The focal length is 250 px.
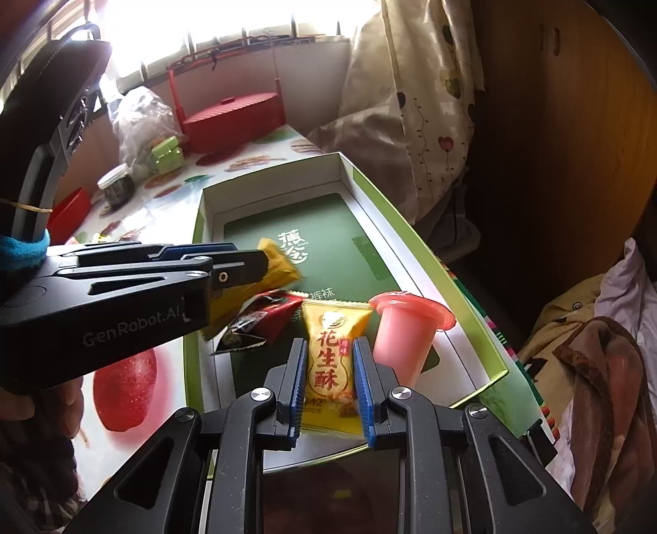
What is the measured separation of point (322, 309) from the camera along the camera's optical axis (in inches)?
5.31

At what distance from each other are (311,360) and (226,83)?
70.4 centimetres

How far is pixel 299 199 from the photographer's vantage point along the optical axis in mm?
249

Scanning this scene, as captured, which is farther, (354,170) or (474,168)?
(474,168)

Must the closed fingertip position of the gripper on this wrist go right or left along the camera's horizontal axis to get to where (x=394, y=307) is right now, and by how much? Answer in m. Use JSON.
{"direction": "right", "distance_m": 0.031}

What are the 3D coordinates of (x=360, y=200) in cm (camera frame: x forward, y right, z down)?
(22.6, 3.1, -7.4)

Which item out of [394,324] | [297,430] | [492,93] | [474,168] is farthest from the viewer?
[474,168]

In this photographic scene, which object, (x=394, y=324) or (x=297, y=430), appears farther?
(x=394, y=324)

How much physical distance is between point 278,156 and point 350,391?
345 millimetres

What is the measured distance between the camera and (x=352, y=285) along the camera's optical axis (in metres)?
0.17

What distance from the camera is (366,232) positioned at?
0.21 m

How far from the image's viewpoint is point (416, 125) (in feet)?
1.60

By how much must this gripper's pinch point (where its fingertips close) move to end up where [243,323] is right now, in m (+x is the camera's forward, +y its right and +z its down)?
(0.006, -0.048, -0.012)

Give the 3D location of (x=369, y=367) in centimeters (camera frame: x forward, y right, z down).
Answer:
(9.3, 1.6, 3.4)

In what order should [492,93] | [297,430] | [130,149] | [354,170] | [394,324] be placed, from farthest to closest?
[492,93] > [130,149] > [354,170] > [394,324] > [297,430]

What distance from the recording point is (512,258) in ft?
2.35

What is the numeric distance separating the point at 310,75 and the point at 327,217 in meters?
0.62

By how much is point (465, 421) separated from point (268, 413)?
0.06 m

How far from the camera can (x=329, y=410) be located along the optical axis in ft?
0.33

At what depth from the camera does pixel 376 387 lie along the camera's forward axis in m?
0.08

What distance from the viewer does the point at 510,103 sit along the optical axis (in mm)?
445

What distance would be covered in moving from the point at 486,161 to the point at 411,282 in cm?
77.6

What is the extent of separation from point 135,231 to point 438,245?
2.245 ft

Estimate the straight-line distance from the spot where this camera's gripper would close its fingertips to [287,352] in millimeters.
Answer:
32

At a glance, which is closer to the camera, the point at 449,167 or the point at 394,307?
the point at 394,307

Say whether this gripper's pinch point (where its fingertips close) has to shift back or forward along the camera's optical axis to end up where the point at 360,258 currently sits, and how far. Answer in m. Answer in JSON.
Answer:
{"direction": "forward", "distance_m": 0.060}

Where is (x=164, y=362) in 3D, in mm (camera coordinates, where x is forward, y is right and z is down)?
(149, -118, 61)
